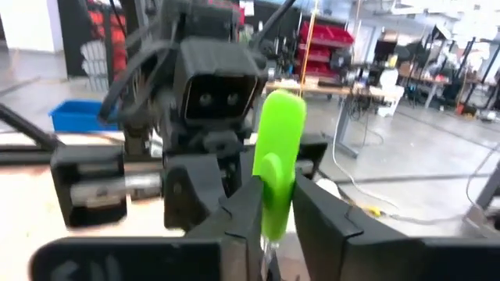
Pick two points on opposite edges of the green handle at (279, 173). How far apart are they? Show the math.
Real size ~ 1.8 cm
Opposite edges: (252, 168), (295, 176)
Size in the image = sqrt((295 - 252)**2 + (176 - 168)**2) = 44 px
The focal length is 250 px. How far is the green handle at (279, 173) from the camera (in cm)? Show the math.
Depth = focal length * real size / size in the image = 250 * 1.8 / 44 = 10.2 cm
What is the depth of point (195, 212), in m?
0.142
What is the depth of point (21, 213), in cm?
40.0
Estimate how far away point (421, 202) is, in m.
2.160
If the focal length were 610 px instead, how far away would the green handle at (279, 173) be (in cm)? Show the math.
Depth = focal length * real size / size in the image = 610 * 1.8 / 44 = 25.0 cm
